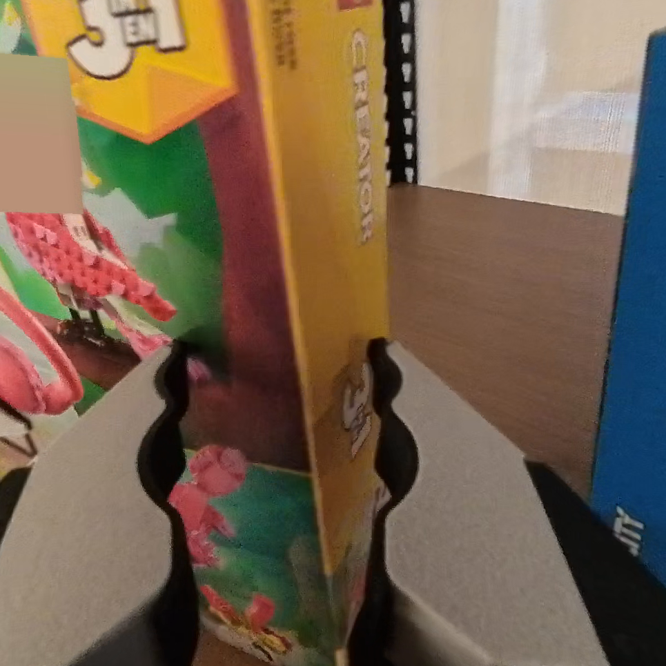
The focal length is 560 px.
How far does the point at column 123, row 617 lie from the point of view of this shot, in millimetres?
Approximately 62 mm.
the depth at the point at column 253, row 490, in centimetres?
Approximately 16.1 cm.
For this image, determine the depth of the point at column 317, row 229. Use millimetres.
Approximately 125 mm.
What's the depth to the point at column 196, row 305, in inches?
Approximately 5.3 in.
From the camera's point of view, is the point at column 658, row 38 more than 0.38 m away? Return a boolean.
False
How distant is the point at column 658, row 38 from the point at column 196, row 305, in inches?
Approximately 5.4 in.
